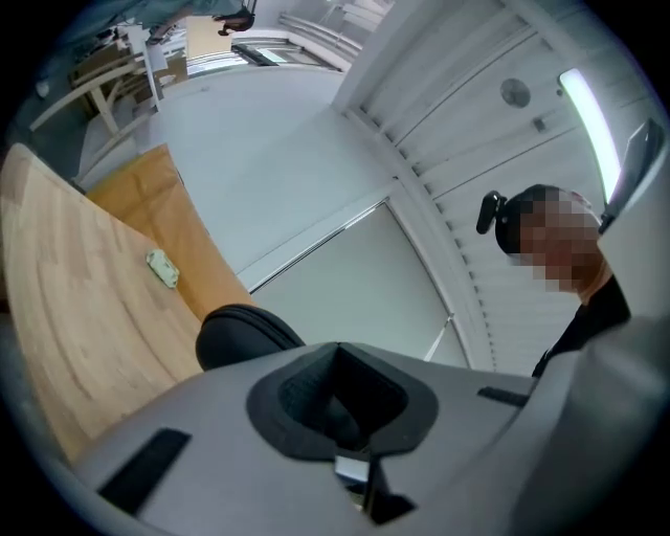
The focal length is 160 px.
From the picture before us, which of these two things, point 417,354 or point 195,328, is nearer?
point 195,328

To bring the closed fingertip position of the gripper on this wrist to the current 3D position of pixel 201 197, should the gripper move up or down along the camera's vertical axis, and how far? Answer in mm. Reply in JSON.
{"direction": "up", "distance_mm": 444}

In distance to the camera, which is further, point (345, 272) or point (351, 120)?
point (351, 120)

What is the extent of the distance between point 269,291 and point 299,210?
54.3 centimetres

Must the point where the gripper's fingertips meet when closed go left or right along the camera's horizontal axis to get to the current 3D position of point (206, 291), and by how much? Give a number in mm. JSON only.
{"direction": "left", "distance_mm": 612}

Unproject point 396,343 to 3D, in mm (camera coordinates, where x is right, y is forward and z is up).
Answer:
(554, 1306, -715)

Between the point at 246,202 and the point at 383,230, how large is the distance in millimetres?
1181

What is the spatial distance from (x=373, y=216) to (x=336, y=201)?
19.37 inches

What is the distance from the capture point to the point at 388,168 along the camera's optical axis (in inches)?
58.55

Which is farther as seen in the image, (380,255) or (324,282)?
(380,255)

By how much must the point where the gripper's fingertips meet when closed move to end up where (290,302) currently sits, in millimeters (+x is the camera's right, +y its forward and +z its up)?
(-297, 869, -179)

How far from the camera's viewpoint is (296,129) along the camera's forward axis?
3.526 feet

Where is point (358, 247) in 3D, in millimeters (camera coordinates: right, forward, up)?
(190, 1292, 151)

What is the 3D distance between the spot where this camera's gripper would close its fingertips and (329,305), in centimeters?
100.7

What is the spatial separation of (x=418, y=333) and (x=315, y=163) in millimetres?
1837

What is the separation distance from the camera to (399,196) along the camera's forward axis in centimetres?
153.7

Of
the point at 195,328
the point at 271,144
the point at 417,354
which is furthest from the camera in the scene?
the point at 417,354

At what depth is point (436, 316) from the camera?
1640 millimetres

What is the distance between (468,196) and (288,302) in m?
1.94

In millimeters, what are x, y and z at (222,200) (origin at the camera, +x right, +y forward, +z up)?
(-647, 754, 375)

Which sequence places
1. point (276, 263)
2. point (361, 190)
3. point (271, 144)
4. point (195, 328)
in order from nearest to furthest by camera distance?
point (195, 328) < point (276, 263) < point (271, 144) < point (361, 190)

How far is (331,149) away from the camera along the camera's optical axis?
1186 millimetres

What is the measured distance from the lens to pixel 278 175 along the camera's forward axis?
3.082 ft

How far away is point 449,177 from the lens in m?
1.30

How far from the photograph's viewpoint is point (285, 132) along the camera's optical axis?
3.346 ft

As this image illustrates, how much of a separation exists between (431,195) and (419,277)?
95.4 cm

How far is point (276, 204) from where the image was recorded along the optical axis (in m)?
0.90
